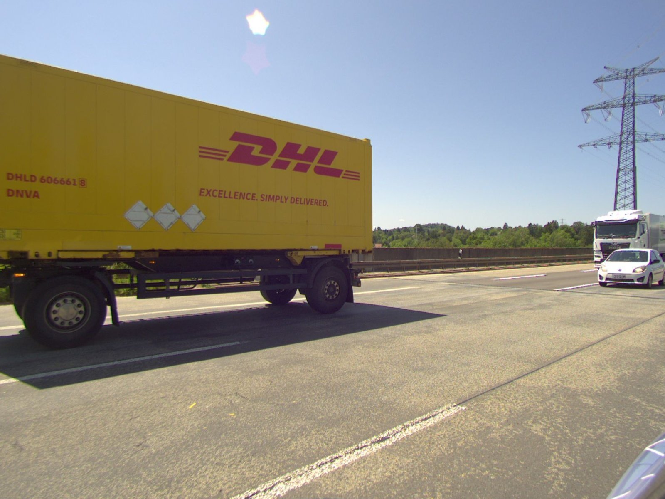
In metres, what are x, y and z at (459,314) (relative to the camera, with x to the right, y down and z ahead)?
(2.74, 1.36, 8.98)

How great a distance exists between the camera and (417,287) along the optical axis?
15.0 metres

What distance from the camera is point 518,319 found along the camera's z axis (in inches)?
334

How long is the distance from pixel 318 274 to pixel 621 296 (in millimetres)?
9342

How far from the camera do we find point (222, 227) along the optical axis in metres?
7.60

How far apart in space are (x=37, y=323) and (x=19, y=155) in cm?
226

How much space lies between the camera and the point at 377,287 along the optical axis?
15542mm

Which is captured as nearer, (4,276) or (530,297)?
(4,276)

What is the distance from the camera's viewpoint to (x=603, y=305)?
10252mm

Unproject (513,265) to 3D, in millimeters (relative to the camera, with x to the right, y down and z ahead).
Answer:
(13227, 1147, 30270)

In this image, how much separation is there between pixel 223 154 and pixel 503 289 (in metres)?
10.9

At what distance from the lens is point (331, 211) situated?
9271mm

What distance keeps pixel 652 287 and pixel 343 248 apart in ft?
41.3

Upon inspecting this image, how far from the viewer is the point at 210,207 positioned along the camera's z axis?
293 inches

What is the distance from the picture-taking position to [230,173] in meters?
7.70

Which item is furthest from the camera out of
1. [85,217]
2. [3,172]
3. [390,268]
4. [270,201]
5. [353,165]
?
[390,268]

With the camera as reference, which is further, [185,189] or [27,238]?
[185,189]

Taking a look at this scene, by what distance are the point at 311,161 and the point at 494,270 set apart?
2124 centimetres

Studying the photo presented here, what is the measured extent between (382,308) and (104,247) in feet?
20.0

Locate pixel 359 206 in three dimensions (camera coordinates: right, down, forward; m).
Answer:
(0.65, -0.98, 9.92)

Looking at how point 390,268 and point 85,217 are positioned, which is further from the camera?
point 390,268

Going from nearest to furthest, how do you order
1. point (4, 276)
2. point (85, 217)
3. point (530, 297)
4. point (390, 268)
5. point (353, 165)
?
point (85, 217)
point (4, 276)
point (353, 165)
point (530, 297)
point (390, 268)

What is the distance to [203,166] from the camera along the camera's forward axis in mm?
7359
